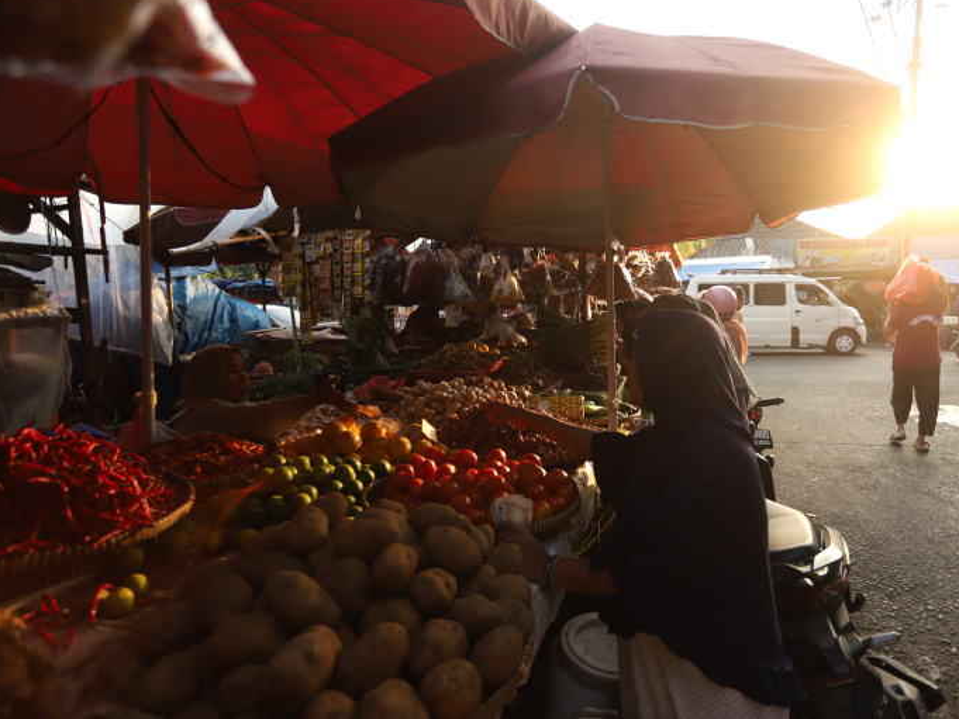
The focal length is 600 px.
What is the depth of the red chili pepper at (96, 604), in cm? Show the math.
Endpoints: (109, 582), (89, 621)
Real size: about 11.2 cm
Size in pixels = sqrt((109 - 89)^2 + (621 - 582)^2) = 44 px
Depth = focal length * real size / size in pixels = 600 * 11.2 / 44 = 152.7 cm
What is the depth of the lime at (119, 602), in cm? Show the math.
Endpoints: (99, 602), (134, 602)
Real size: about 9.4 cm
Size in pixels = 134 - 99 = 35 px
Depth = focal length * real size / size in pixels = 600 * 9.4 / 35 = 161.1 cm
